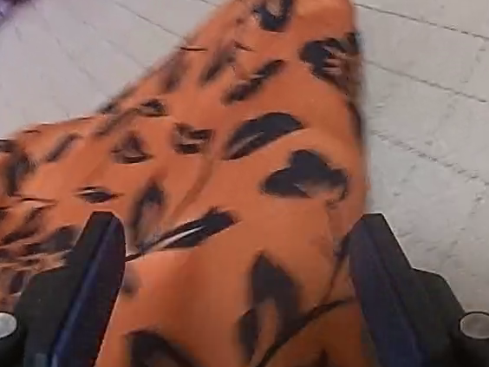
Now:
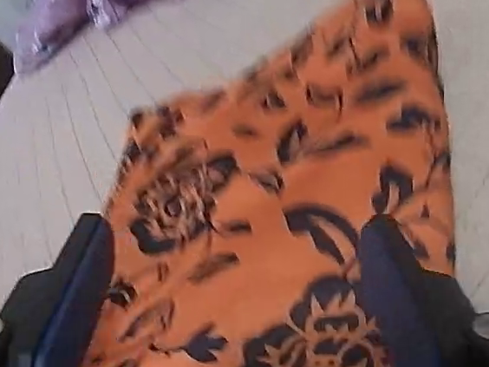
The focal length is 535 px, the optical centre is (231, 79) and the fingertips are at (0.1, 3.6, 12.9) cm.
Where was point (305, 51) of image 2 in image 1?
[179, 73]
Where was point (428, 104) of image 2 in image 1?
[328, 133]
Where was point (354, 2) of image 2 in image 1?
[243, 5]
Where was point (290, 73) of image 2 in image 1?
[158, 102]
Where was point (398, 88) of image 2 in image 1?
[290, 116]
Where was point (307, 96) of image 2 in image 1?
[176, 132]
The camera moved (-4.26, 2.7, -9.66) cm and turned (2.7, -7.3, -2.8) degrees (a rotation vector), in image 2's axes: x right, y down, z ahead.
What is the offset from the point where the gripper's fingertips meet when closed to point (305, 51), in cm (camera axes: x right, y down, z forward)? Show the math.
Same point in image 1: (179, 73)
Lens distortion: small
Without the rotation = (179, 73) rotated by (-2.7, 7.3, 2.8) degrees = (247, 97)
Parallax in x = 247 − 305 = -58 px
Pixels from centre = 247 − 231 = 16 px
Depth = (focal length × move right − pixels from centre × move ahead) / parallax = (535 × (-4.26) − 16 × (-9.66)) / (-58) = (-2279.1 − (-154.56)) / (-58) = -2124.54 / (-58) = 36.6 cm
Right of the camera = (x − centre x) × depth / focal length = (305 − 231) × 36.6 / 535 = 5.1 cm
Down from the camera = (y − centre y) × depth / focal length = (51 − 79) × 36.6 / 535 = -1.9 cm
From the fingertips = (right, down, depth) − fingertips = (5.1, -1.9, 36.6) − (0.1, 3.6, 12.9) = (5.0, -5.5, 23.7) cm
Would closing now pinch that exact spot? no
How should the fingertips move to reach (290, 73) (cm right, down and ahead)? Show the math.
Same point in image 1: (158, 102)
Lens distortion: small
Without the rotation = (158, 102) rotated by (-2.7, 7.3, 2.8) degrees = (225, 125)
Parallax in x = 225 − 290 = -65 px
Pixels from centre = 225 − 231 = -6 px
Depth = (focal length × move right − pixels from centre × move ahead) / parallax = (535 × (-4.26) − (-6) × (-9.66)) / (-65) = (-2279.1 − 57.96) / (-65) = -2337.06 / (-65) = 36.0 cm
Right of the camera = (x − centre x) × depth / focal length = (290 − 231) × 36.0 / 535 = 4.0 cm
Down from the camera = (y − centre y) × depth / focal length = (73 − 79) × 36.0 / 535 = -0.4 cm
From the fingertips = (right, down, depth) − fingertips = (4.0, -0.4, 36.0) − (0.1, 3.6, 12.9) = (3.9, -4.0, 23.1) cm
Would closing now pinch that exact spot? no
